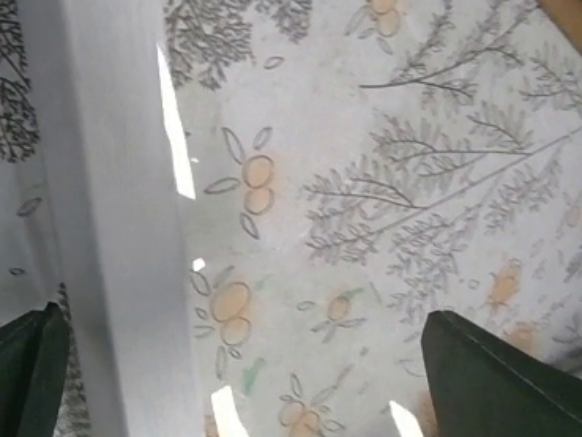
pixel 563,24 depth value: 245 mm
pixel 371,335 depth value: 230 mm
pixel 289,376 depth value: 210 mm
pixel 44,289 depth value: 151 mm
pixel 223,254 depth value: 181 mm
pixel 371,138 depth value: 204 mm
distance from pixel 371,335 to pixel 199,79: 110 mm
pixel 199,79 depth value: 162 mm
